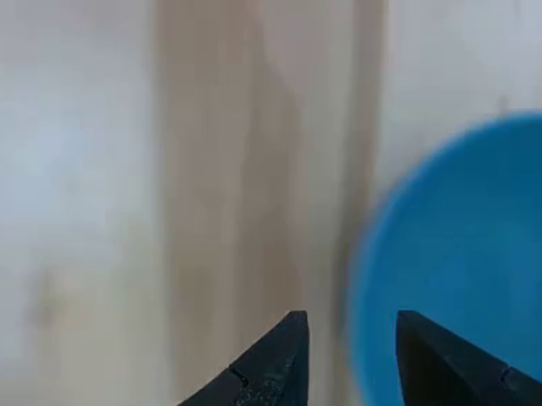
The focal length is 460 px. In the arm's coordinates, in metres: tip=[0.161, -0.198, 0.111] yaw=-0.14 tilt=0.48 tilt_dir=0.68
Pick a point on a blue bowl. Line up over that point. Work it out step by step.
Blue bowl: pixel (527, 243)
Where the gripper would land: (250, 291)
Offset right in the picture ~ 0.141 m
Offset up in the picture ~ 0.023 m
Picture right, in the arm's axes = (cos(yaw), sin(yaw)) = (cos(-0.14), sin(-0.14)) = (0.990, -0.140)
Picture up, in the arm's axes = (-sin(yaw), cos(yaw)) = (0.140, 0.990)
Move = offset right * picture right + offset up * picture up = 0.141 * (0.990, -0.140) + 0.023 * (0.140, 0.990) = (0.143, 0.003) m
New position = tip + move = (0.161, -0.198) + (0.143, 0.003) = (0.304, -0.195) m
Length of the move = sqrt(0.143**2 + 0.003**2) = 0.143 m
Lined up already (within 0.02 m)? 0.143 >= 0.02, so no
